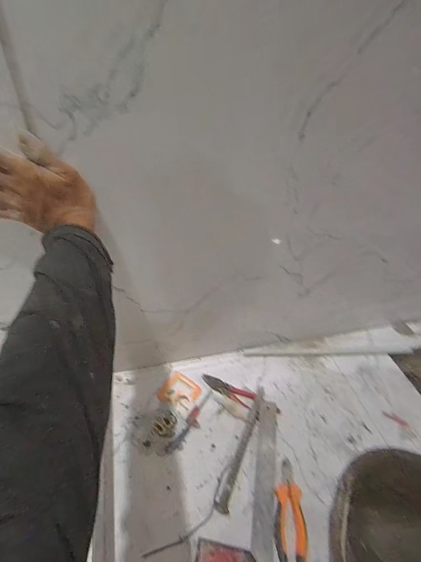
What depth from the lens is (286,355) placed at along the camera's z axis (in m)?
0.795

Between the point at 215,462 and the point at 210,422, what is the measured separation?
77mm

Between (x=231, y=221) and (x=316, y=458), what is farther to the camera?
(x=316, y=458)

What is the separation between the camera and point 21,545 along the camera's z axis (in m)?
0.180

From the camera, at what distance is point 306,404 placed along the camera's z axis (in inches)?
27.59

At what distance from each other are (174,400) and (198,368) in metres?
0.111

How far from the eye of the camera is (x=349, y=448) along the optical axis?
636 mm

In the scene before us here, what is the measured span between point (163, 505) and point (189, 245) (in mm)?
478

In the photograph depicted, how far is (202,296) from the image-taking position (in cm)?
63.4

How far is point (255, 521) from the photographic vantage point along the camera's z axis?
20.49 inches

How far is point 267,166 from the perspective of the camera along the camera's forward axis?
0.476 m

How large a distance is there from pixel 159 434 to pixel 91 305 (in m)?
0.413

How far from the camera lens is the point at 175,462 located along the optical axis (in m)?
0.585

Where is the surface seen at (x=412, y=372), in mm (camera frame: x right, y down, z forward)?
(644, 293, 933)

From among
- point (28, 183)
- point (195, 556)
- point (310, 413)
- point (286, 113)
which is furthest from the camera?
point (310, 413)

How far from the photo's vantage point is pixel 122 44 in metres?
0.309

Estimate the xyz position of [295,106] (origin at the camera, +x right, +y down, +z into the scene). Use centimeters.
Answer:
(11.9, -24.4, 41.1)

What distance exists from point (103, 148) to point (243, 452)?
1.960 feet

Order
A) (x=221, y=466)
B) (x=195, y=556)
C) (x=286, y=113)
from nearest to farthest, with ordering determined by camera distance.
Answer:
(x=286, y=113), (x=195, y=556), (x=221, y=466)

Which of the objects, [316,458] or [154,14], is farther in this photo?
[316,458]

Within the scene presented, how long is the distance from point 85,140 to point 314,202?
372 mm

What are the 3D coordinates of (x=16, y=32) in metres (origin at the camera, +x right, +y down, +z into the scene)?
(-0.187, -0.238, 0.282)

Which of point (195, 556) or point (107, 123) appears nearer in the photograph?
point (107, 123)
